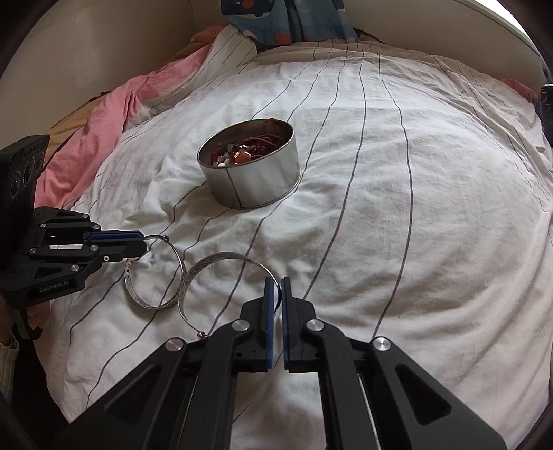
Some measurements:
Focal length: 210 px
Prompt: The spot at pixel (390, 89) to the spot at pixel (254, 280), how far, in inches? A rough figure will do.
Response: roughly 18in

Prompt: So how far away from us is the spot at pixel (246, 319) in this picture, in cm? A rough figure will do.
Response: 9cm or so.

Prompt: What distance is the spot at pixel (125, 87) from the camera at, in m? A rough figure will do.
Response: Depth: 0.36m.

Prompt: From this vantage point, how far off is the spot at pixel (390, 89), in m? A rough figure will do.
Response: Around 0.33m.

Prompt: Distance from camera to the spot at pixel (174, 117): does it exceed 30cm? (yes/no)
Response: Yes.

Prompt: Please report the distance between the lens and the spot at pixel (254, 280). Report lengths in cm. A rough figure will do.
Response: The spot at pixel (254, 280) sits about 15cm away.

